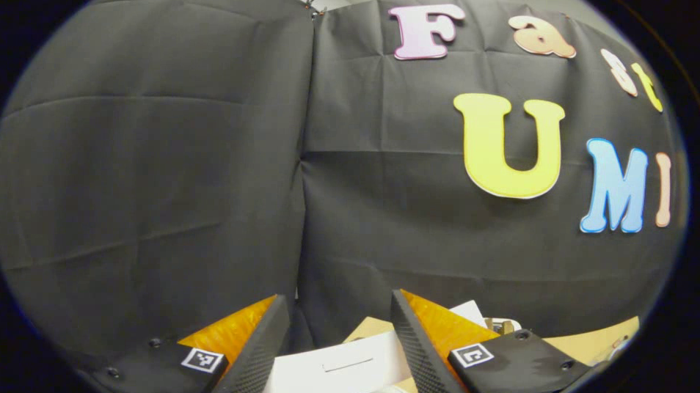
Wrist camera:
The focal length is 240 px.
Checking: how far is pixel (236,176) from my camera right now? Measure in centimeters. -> It's roughly 64.8 centimeters from the lens.
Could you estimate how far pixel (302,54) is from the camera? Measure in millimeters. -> 804 millimeters or so.
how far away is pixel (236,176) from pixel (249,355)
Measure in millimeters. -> Close to 666 millimeters.
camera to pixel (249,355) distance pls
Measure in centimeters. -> Roughly 7.2 centimeters from the viewpoint.
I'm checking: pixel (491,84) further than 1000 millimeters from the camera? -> no
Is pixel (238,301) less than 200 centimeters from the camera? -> yes
